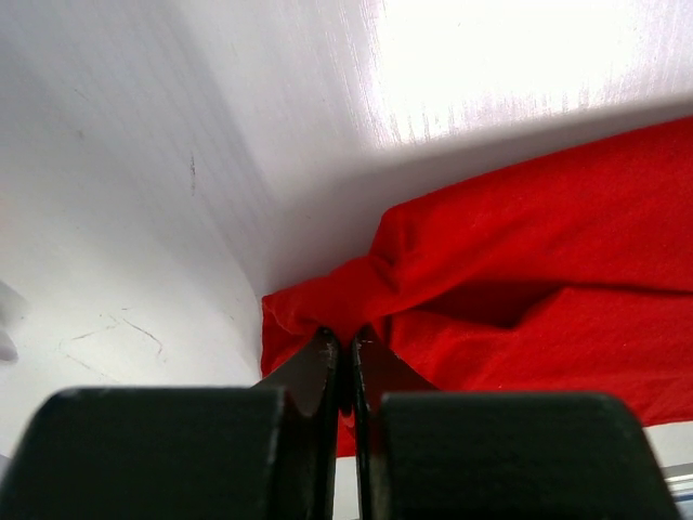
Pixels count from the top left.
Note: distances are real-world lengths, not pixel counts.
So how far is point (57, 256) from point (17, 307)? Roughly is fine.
0.04 m
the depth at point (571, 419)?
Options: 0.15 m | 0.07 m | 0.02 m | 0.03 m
0.03 m
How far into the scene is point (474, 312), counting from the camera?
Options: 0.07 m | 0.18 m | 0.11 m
0.18 m
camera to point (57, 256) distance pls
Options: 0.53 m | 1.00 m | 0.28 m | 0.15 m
0.15 m
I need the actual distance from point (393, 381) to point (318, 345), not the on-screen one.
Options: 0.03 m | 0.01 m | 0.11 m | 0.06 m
0.03 m
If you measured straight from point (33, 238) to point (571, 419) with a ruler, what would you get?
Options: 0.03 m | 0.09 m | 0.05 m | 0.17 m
0.17 m
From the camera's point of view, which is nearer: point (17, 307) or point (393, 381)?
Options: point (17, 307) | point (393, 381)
point (393, 381)
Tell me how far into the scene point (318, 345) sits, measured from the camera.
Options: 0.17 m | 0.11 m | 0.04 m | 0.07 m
0.11 m
